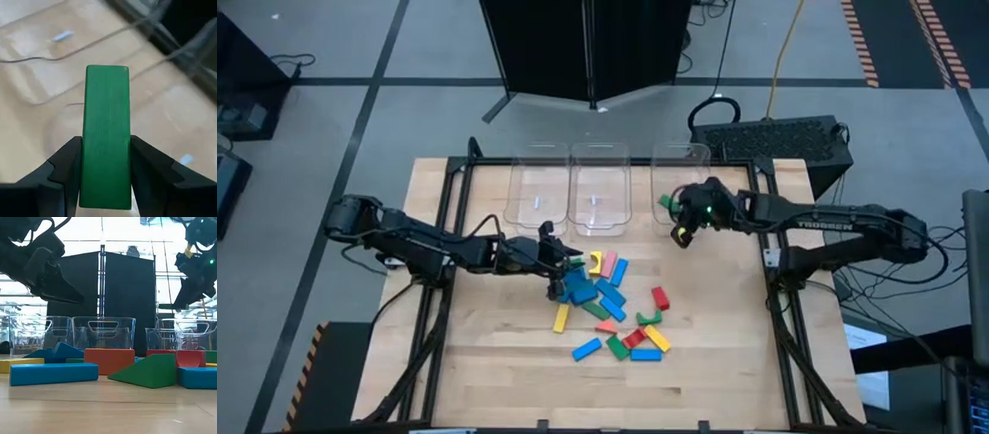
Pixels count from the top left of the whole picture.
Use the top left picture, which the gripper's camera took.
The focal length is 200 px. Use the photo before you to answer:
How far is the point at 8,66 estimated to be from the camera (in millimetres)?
283

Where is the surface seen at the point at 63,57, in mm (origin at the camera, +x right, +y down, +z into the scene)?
(-72, -81, 306)

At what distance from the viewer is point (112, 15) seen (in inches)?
14.29

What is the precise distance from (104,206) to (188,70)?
28.8 centimetres

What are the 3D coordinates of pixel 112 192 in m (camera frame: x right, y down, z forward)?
(0.002, 0.037, 0.087)

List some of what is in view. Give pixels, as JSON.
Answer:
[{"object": "clear bin", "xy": [175, 121]}]

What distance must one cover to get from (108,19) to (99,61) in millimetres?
97

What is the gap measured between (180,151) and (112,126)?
197mm

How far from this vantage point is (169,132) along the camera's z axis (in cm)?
27.6

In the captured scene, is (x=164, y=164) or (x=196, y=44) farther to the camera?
(x=196, y=44)

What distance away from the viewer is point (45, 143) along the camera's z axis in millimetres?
243

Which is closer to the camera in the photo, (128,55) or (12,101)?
(12,101)

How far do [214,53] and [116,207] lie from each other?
265 millimetres

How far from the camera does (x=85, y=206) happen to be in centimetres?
8.5

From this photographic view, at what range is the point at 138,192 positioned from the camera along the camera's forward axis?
3.46 inches

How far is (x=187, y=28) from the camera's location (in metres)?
0.34

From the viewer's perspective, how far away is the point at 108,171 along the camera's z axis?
8.9 centimetres
